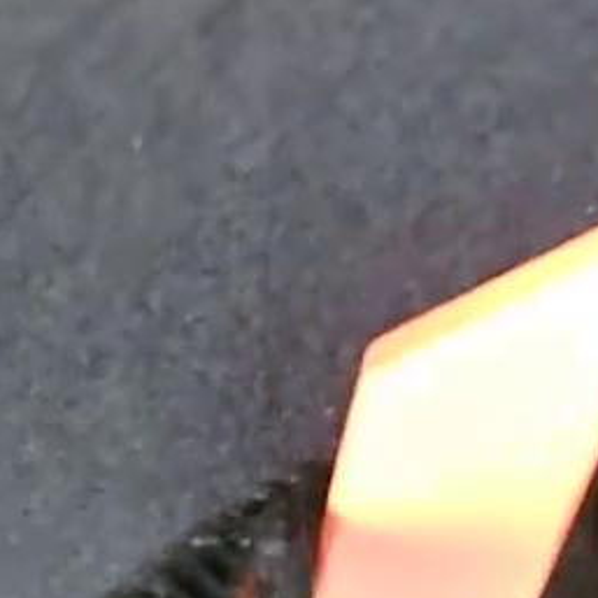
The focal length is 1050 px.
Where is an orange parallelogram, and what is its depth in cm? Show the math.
Location: (487, 447)
Opposite edges: (354, 386), (587, 491)
Apparent size = √((587 - 354)² + (491 - 386)²) = 256 px
True size ≈ 2.7 cm
Distance from the camera = focal length · true size / apparent size = 1050 · 2.7 / 256 = 11.1 cm
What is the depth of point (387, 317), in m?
0.109
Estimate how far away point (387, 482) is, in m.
0.113
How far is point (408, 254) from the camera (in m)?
0.105
